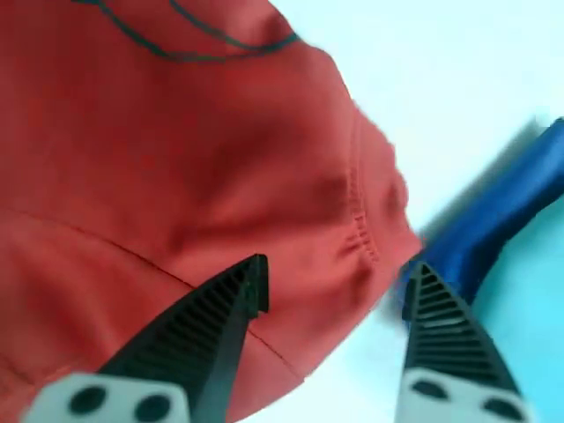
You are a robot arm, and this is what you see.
Distance of the blue shirt at (493, 221) from the lens in metres? A rough figure will do. 0.19
Could you estimate how far pixel (459, 331) is from the camera in metres? A rough figure will do. 0.09
the depth at pixel (438, 261) in metres? A rough figure will do. 0.18
I'd like the distance from the camera to pixel (281, 319). I need it in metres. A rough figure will do. 0.18
Give me the direct distance from the blue shirt at (493, 221) to pixel (459, 331). I need it in metres. A rough figure will do. 0.11
How far off is pixel (276, 27) from pixel (76, 220) in metres? A rough figure will do. 0.12
